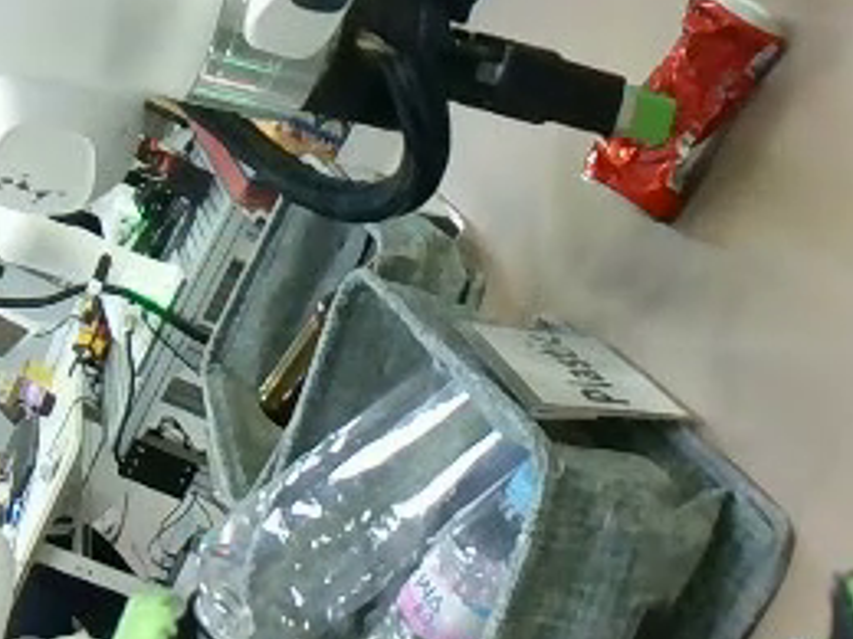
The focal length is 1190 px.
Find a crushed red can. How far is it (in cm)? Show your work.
Pixel: (729, 47)
Edge pixels: (627, 195), (751, 2)
Span in the image = √((751 − 627)² + (195 − 2)²) = 229 px
True span ≈ 12.0 cm
Distance = focal length × true span ÷ span in the image = 1190 × 12.0 ÷ 229 = 62.4 cm
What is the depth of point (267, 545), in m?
0.67
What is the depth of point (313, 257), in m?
1.01
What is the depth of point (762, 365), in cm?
50.5
